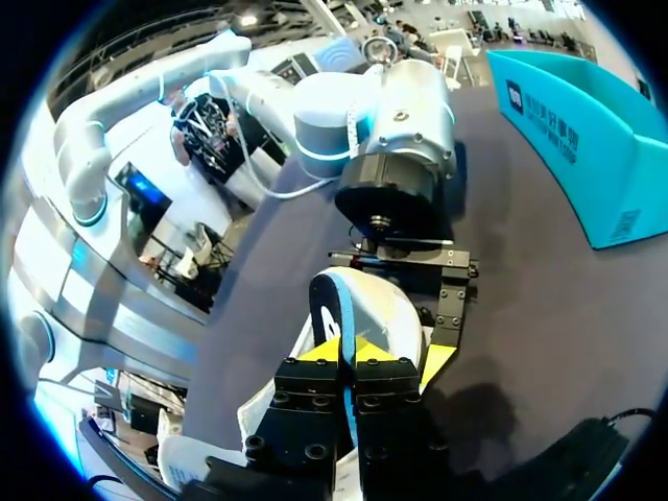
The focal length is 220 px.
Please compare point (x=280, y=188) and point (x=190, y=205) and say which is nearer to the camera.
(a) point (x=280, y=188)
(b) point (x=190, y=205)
a
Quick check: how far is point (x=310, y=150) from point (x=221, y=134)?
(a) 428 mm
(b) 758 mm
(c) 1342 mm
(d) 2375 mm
c
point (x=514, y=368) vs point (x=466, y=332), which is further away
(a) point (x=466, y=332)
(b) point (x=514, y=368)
a
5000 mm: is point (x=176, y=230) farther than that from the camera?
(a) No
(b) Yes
a
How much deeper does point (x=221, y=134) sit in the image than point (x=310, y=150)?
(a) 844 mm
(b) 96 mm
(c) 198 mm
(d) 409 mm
a
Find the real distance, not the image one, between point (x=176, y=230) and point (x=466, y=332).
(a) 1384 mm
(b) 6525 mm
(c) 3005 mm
c
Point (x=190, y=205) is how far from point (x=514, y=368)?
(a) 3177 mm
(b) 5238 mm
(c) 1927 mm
a
